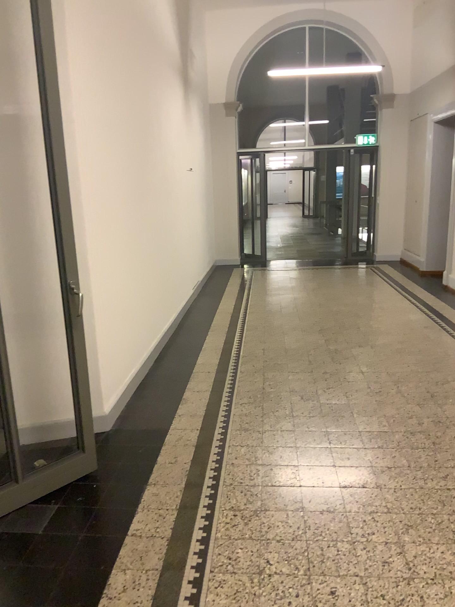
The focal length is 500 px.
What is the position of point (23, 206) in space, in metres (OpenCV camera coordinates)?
(-1.16, -0.52, 2.87)

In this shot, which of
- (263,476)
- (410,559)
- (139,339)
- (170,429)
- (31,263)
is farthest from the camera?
(139,339)

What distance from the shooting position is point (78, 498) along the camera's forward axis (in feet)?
8.29

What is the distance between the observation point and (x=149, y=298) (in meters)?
4.61

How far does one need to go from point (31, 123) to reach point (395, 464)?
276cm

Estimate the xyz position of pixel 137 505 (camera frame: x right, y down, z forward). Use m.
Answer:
(-0.44, 1.02, 2.46)

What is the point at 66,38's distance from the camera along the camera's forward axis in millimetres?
2727

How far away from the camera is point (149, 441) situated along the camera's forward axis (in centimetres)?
308

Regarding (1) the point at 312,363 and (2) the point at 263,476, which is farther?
(1) the point at 312,363

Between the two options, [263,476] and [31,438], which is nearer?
[263,476]

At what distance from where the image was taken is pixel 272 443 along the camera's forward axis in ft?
9.90

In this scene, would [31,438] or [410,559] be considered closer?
[410,559]

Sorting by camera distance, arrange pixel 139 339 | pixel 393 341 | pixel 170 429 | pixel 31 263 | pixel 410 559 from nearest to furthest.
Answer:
pixel 410 559 < pixel 31 263 < pixel 170 429 < pixel 139 339 < pixel 393 341

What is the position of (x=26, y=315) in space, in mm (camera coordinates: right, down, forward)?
(-1187, 110, 2977)

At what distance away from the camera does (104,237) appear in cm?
338

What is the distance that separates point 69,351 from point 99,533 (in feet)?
2.92

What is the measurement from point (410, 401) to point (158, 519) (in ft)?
6.59

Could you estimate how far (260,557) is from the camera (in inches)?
82.4

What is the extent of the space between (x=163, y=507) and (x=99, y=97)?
254 centimetres

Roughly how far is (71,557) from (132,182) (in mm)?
2856

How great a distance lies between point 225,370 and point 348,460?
5.29 ft

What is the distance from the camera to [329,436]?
3076mm

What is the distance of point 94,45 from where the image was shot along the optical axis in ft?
10.5
